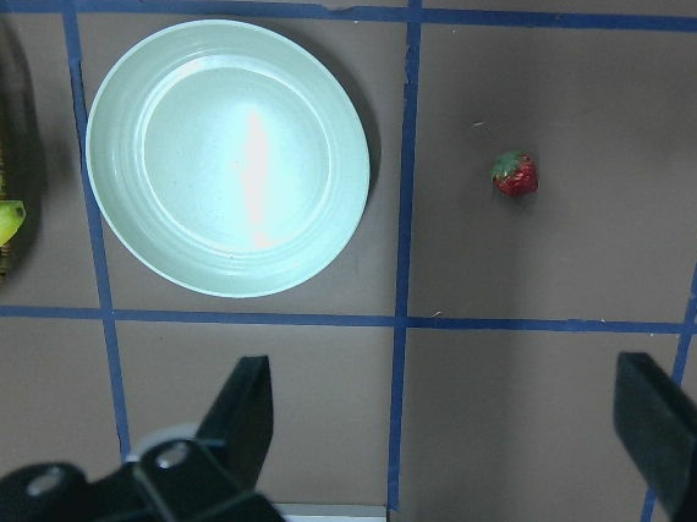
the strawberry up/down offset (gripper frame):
up by 2.4cm
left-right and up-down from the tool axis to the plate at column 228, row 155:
left by 14.5cm; up by 3.6cm
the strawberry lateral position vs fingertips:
right by 6.5cm
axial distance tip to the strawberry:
26.1cm
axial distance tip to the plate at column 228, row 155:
27.2cm
